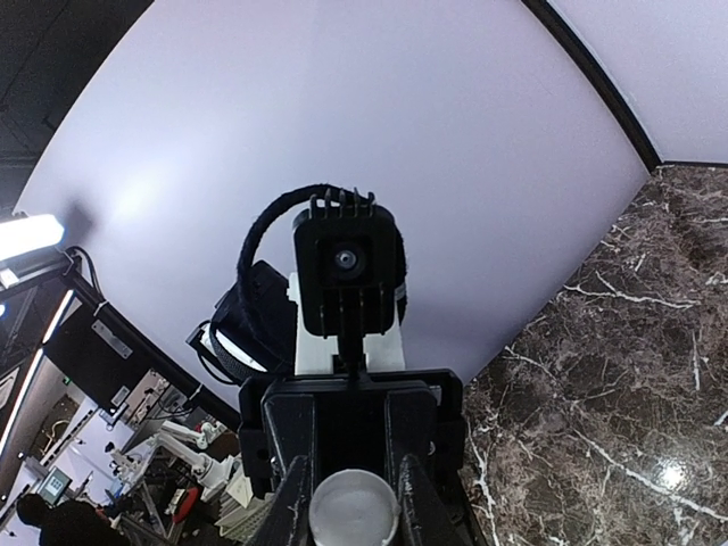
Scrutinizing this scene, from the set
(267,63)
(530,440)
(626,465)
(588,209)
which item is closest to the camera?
(626,465)

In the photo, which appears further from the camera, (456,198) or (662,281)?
(456,198)

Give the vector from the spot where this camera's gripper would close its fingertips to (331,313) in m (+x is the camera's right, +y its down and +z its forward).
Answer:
(-0.009, -0.037, 0.053)

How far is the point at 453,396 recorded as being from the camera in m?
0.169

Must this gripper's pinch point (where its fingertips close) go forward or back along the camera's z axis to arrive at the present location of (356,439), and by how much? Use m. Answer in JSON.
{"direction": "forward", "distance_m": 0.064}

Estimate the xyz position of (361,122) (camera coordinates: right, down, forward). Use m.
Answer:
(0.013, -0.255, 0.624)

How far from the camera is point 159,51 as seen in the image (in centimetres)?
56.4

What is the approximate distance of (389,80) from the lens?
61.0cm

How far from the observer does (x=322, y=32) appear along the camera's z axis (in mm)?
582

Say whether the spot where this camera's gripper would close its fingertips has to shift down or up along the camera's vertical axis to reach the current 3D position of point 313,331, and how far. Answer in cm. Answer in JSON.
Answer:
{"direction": "up", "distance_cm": 3.0}

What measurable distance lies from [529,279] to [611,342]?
0.244 m

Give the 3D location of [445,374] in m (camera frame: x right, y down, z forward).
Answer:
(0.043, 0.047, 0.175)

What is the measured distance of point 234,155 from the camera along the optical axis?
2.044ft

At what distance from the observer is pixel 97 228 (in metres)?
0.631

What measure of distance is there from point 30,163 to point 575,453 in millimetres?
3676

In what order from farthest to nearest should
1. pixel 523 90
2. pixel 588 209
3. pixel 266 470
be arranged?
pixel 588 209 > pixel 523 90 > pixel 266 470

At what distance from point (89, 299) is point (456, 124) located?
765mm

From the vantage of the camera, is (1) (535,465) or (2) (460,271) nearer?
(1) (535,465)

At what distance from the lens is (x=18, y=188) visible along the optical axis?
82.80 inches

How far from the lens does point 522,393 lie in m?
0.564

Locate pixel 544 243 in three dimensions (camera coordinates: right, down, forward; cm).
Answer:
(36.9, -5.8, 69.2)

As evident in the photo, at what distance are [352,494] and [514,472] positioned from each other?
498 mm

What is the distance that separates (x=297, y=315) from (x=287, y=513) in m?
0.169

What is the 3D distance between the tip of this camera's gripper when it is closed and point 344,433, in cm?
6.6

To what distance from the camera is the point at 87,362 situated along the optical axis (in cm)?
71.1

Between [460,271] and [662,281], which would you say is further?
[460,271]

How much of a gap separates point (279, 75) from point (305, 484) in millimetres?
655
